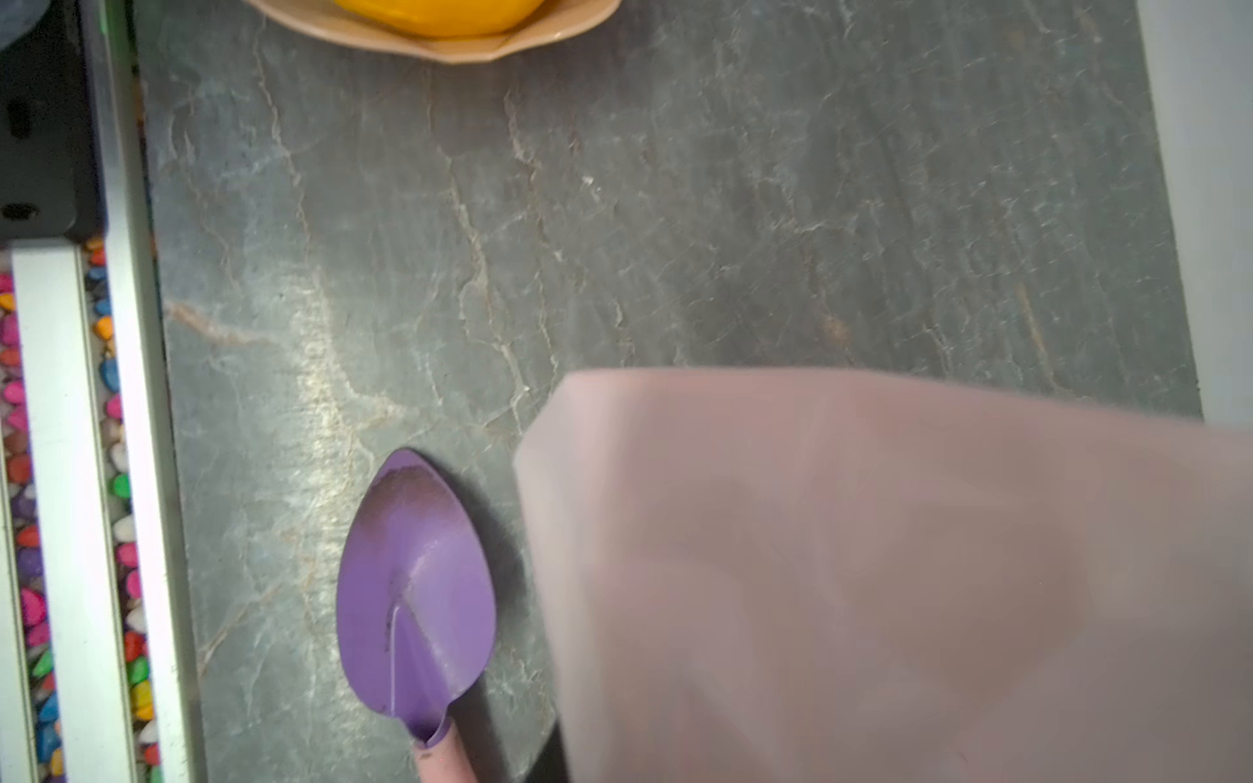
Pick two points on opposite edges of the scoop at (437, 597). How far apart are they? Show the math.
True size: about 7.0 cm
Opposite edges: (336, 597), (495, 597)
Size in pixels = 495 - 336 = 159 px
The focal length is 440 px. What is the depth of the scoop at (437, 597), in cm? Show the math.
Depth = focal length * true size / size in pixels = 440 * 7.0 / 159 = 19.4 cm
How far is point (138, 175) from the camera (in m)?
0.189
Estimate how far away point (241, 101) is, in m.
0.200
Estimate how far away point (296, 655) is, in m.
0.193
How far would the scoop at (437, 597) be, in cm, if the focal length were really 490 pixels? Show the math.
Depth = focal length * true size / size in pixels = 490 * 7.0 / 159 = 21.6 cm
